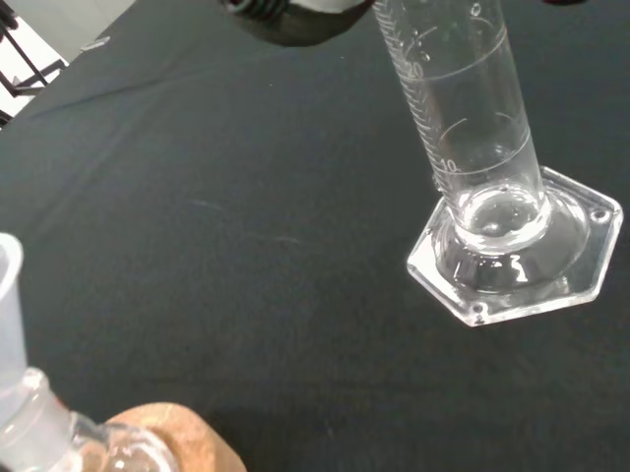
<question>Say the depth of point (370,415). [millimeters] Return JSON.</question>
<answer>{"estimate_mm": 237}</answer>
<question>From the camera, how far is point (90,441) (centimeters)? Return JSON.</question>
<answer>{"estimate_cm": 19.9}</answer>
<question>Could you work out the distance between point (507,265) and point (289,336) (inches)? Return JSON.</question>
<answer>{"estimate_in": 4.1}</answer>
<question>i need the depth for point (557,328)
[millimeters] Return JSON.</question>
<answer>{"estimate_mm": 232}</answer>
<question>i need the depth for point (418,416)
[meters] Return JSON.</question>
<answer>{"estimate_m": 0.228}</answer>
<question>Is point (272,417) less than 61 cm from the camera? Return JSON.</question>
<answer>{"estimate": true}</answer>
